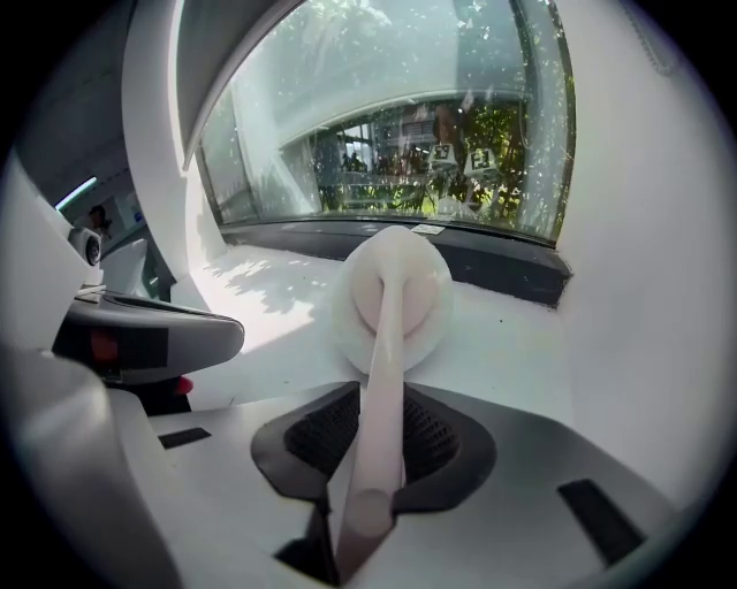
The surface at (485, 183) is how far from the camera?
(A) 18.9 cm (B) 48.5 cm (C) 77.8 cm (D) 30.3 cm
D
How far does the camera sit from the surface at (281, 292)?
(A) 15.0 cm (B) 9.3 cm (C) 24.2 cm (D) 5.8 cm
C
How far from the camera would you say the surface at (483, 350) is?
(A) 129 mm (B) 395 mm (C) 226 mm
A
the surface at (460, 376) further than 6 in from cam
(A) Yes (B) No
B
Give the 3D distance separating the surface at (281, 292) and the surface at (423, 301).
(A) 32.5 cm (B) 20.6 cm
B
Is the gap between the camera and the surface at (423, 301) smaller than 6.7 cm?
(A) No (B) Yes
A
